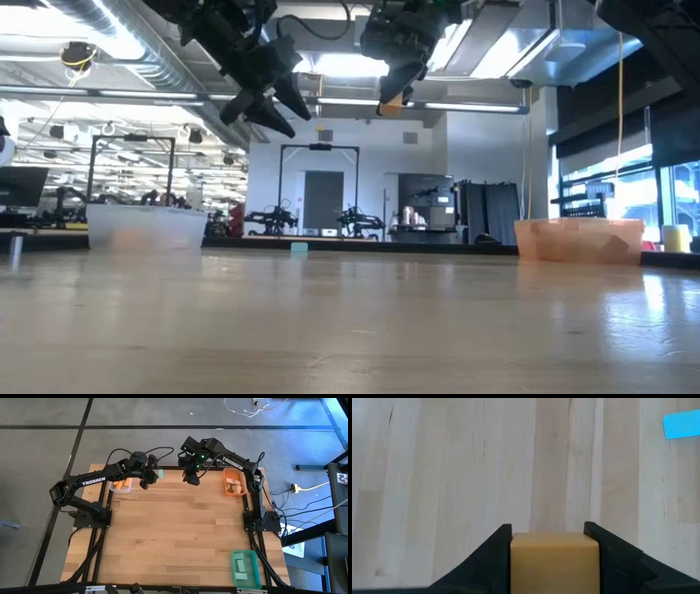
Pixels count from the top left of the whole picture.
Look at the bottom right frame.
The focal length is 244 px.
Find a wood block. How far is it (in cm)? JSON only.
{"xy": [553, 576], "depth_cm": 8.2}
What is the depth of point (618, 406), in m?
0.333
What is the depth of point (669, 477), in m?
0.311
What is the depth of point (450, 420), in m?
0.376
